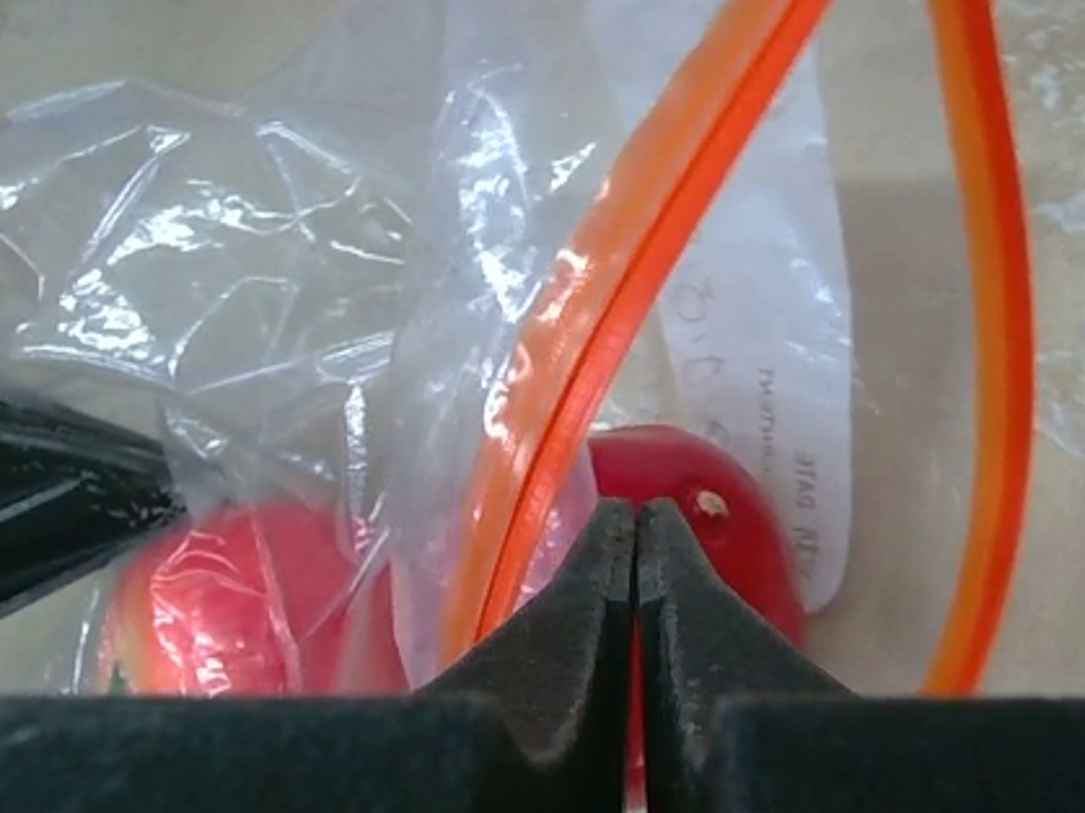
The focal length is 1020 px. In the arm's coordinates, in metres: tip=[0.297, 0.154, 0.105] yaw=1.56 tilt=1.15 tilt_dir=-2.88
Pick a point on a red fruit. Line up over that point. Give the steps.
Red fruit: pixel (646, 462)
Where the gripper would land: (781, 538)
Gap right in the picture ≈ -0.020 m
Gap up in the picture ≈ 0.014 m
Picture right, in the arm's axes = (cos(yaw), sin(yaw)) = (cos(1.56), sin(1.56)) = (0.011, 1.000)
Picture up, in the arm's axes = (-sin(yaw), cos(yaw)) = (-1.000, 0.011)
Move = gap right × picture right + gap up × picture up = -0.020 × (0.011, 1.000) + 0.014 × (-1.000, 0.011) = (-0.014, -0.020) m
Goal = tip + move = (0.297, 0.154) + (-0.014, -0.020) = (0.283, 0.134) m
Length of the move = √((-0.014)² + (-0.020)²) = 0.024 m
Lined up before moving (within 0.02 m)? 0.024 ≥ 0.02, so no
